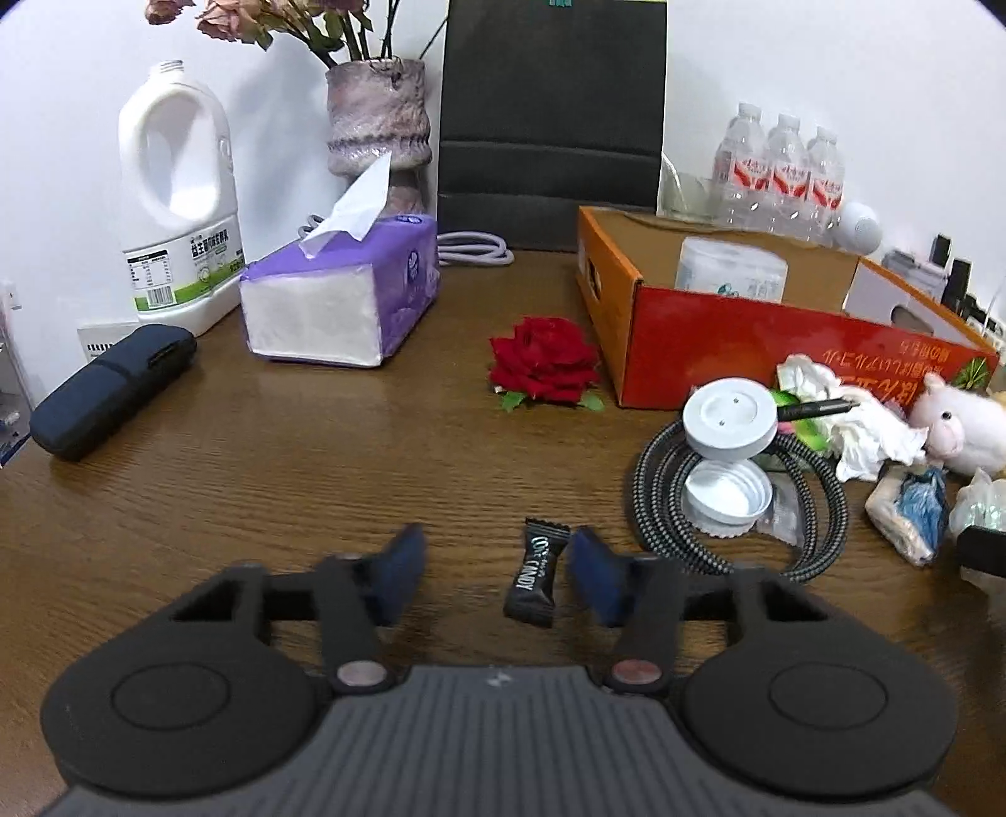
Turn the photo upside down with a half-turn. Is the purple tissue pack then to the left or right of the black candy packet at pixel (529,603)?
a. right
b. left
a
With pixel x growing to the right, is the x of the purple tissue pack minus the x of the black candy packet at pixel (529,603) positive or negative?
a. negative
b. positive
a
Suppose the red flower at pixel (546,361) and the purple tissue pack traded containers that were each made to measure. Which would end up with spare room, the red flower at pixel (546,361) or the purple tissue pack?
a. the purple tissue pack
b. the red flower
b
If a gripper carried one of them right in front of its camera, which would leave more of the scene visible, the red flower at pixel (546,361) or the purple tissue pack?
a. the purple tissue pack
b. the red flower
b
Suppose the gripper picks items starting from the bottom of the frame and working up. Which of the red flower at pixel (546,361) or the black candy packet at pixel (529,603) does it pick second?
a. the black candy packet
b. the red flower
b
